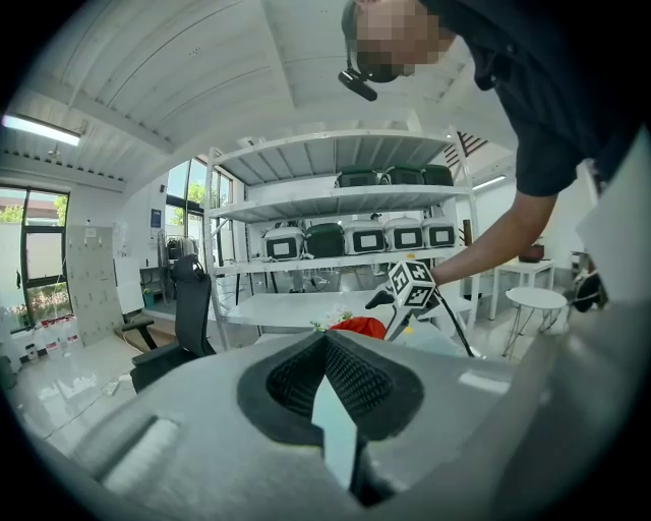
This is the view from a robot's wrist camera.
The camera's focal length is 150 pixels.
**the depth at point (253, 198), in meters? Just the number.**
1.497

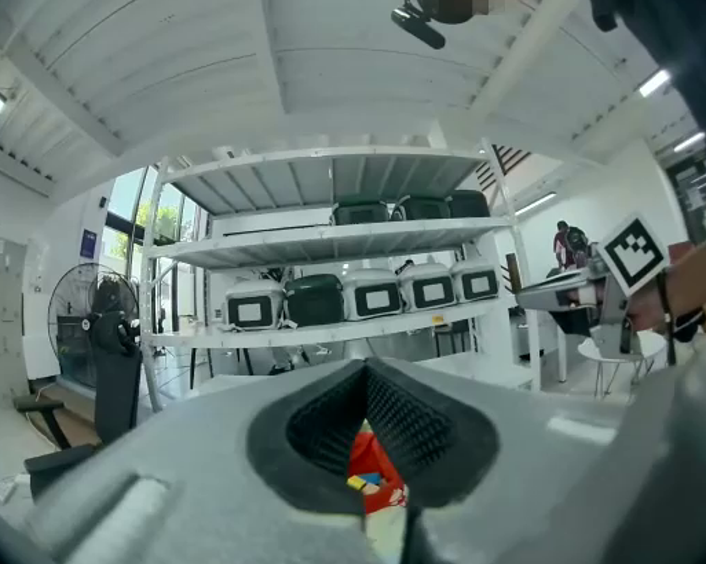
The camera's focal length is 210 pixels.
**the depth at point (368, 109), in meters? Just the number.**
1.468

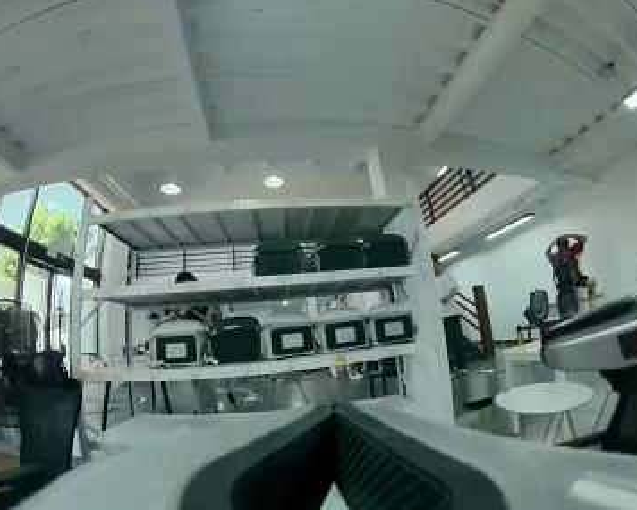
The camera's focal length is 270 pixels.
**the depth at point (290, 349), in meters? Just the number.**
1.395

